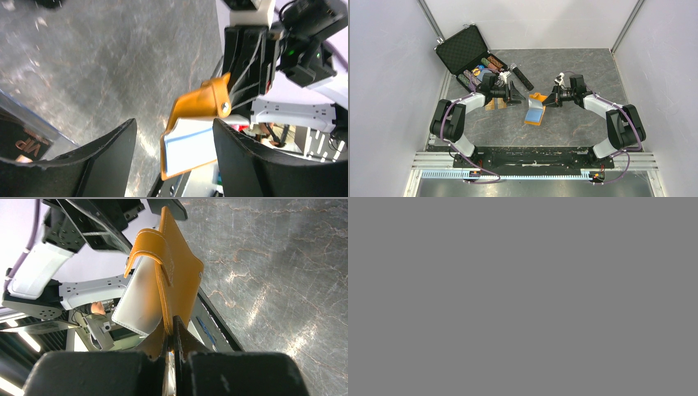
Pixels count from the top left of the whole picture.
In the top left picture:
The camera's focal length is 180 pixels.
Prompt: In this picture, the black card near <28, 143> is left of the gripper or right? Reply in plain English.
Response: To reach the black card near <28, 143>, the hand has to go left.

